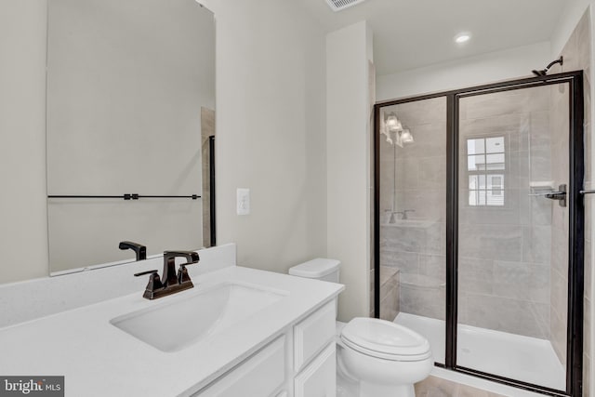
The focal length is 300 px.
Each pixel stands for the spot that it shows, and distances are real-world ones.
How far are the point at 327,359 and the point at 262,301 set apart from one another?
295mm

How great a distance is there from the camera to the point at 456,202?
2057mm

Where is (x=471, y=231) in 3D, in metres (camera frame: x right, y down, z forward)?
(1.20, 0.23, 2.04)

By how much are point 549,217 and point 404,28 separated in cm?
162

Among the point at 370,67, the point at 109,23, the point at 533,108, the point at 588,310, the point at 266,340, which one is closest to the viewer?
the point at 266,340

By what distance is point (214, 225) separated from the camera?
4.37ft

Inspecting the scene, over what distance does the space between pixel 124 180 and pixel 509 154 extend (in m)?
2.18

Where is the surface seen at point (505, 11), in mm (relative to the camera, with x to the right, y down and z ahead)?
(1406, -1264, 2010)

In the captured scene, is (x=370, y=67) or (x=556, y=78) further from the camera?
(x=370, y=67)

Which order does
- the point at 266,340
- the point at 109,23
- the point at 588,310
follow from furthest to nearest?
the point at 588,310 → the point at 109,23 → the point at 266,340

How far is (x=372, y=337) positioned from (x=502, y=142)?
1.50 meters

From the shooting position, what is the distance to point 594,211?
4.89 feet

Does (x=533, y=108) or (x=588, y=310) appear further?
(x=533, y=108)

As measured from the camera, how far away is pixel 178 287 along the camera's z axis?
1.00 metres

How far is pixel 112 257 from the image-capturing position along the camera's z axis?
0.98 meters

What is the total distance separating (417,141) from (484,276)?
1.04 meters

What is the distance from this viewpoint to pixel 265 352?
71 cm

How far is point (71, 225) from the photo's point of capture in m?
0.89

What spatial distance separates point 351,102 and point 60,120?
1776 millimetres

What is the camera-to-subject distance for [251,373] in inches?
26.4

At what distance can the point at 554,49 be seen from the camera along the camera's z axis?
224 centimetres

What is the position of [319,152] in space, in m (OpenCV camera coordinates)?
(0.16, -0.34, 2.18)
